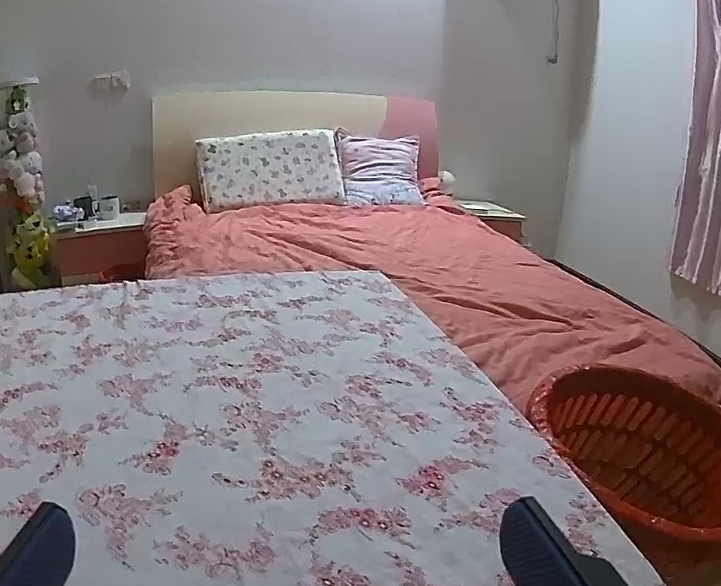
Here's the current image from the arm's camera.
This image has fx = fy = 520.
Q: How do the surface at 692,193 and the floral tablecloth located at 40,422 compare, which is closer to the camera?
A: That's the floral tablecloth located at 40,422.
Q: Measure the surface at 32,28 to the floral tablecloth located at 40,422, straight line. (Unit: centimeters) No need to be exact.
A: Around 241 cm.
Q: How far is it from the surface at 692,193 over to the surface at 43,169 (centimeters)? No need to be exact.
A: 326 cm
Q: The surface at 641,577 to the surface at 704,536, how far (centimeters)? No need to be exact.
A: Around 10 cm, point to point.
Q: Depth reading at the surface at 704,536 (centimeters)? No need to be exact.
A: The depth is 30 cm.
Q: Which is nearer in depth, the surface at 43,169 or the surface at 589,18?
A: The surface at 43,169 is closer to the camera.
